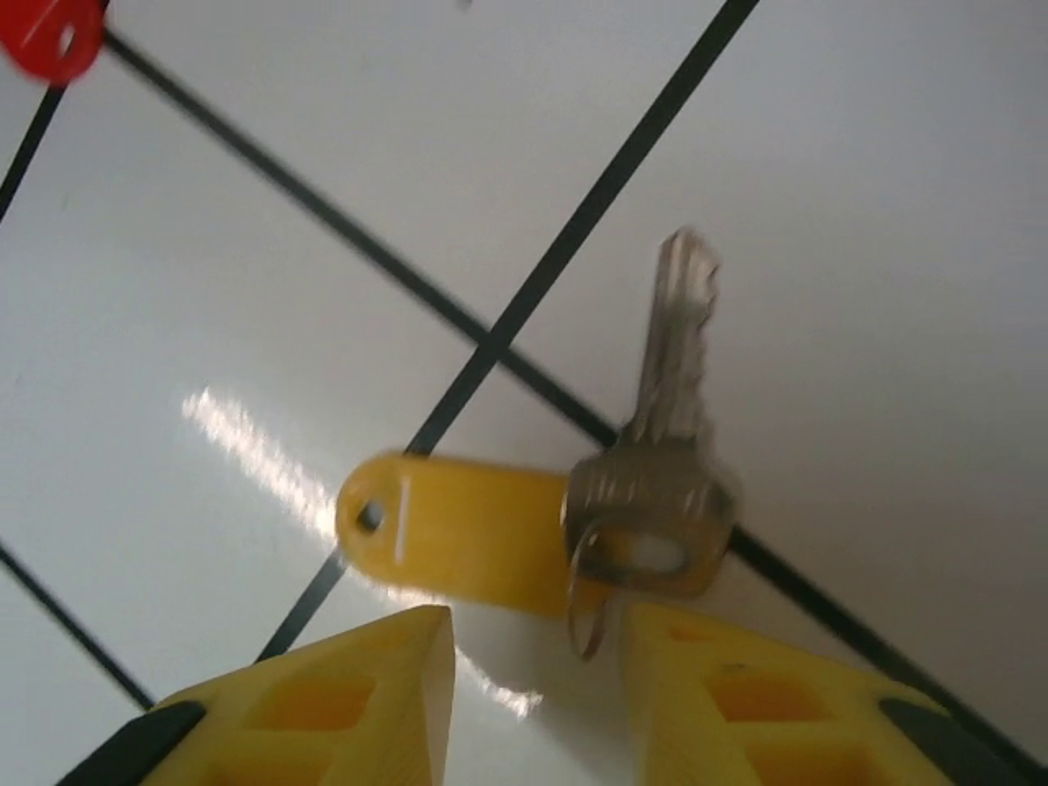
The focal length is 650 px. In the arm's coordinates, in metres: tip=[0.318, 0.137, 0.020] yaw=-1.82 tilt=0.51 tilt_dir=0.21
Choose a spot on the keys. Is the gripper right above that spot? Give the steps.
Keys: at (649, 493)
Where the gripper would land: (552, 615)
Gap right in the picture ≈ 0.016 m
Gap up in the picture ≈ 0.019 m
Picture right, in the arm's axes = (cos(yaw), sin(yaw)) = (cos(-1.82), sin(-1.82)) = (-0.247, -0.969)
Picture up, in the arm's axes = (-sin(yaw), cos(yaw)) = (0.969, -0.247)
Move = gap right * picture right + gap up * picture up = 0.016 * (-0.247, -0.969) + 0.019 * (0.969, -0.247) = (0.014, -0.020) m
New position = tip + move = (0.318, 0.137) + (0.014, -0.020) = (0.332, 0.117) m
Distance to move = sqrt(0.014^2 + (-0.020)^2) = 0.024 m
Lined up (within 0.02 m)? 0.024 >= 0.02, so no
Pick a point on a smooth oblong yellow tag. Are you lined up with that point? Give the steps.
Smooth oblong yellow tag: at (467, 536)
Where the gripper would land: (552, 615)
Gap right in the picture ≈ -0.013 m
Gap up in the picture ≈ 0.012 m
Picture right, in the arm's axes = (cos(yaw), sin(yaw)) = (cos(-1.82), sin(-1.82)) = (-0.247, -0.969)
Picture up, in the arm's axes = (-sin(yaw), cos(yaw)) = (0.969, -0.247)
Move = gap right * picture right + gap up * picture up = -0.013 * (-0.247, -0.969) + 0.012 * (0.969, -0.247) = (0.015, 0.010) m
New position = tip + move = (0.318, 0.137) + (0.015, 0.010) = (0.333, 0.147) m
Distance to move = sqrt(0.015^2 + 0.010^2) = 0.018 m
Lined up (within 0.02 m)? 0.018 < 0.02, so yes
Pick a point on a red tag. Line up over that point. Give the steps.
Red tag: at (41, 33)
Where the gripper would land: (552, 615)
Gap right in the picture ≈ -0.095 m
Gap up in the picture ≈ 0.104 m
Picture right, in the arm's axes = (cos(yaw), sin(yaw)) = (cos(-1.82), sin(-1.82)) = (-0.247, -0.969)
Picture up, in the arm's axes = (-sin(yaw), cos(yaw)) = (0.969, -0.247)
Move = gap right * picture right + gap up * picture up = -0.095 * (-0.247, -0.969) + 0.104 * (0.969, -0.247) = (0.124, 0.066) m
New position = tip + move = (0.318, 0.137) + (0.124, 0.066) = (0.442, 0.203) m
Distance to move = sqrt(0.124^2 + 0.066^2) = 0.140 m
Already lined up (within 0.02 m)? 0.140 >= 0.02, so no
